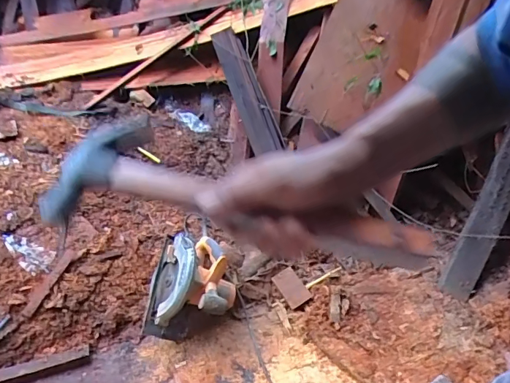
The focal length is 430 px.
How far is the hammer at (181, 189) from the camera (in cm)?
35.6
